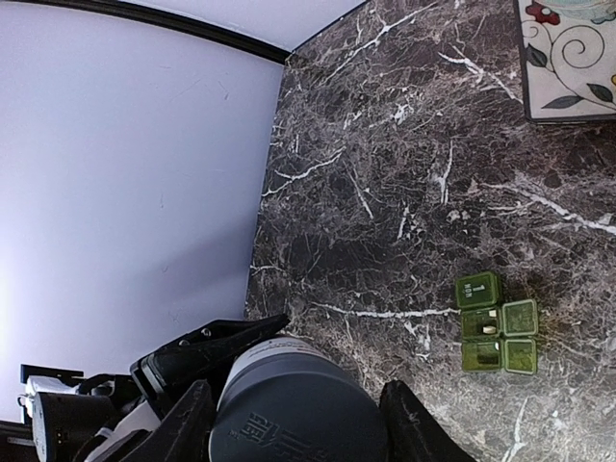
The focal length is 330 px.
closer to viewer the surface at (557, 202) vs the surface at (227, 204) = The surface at (557, 202)
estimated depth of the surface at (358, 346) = 40.7 cm
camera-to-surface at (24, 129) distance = 50.4 cm
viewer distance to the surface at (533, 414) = 20.1 cm
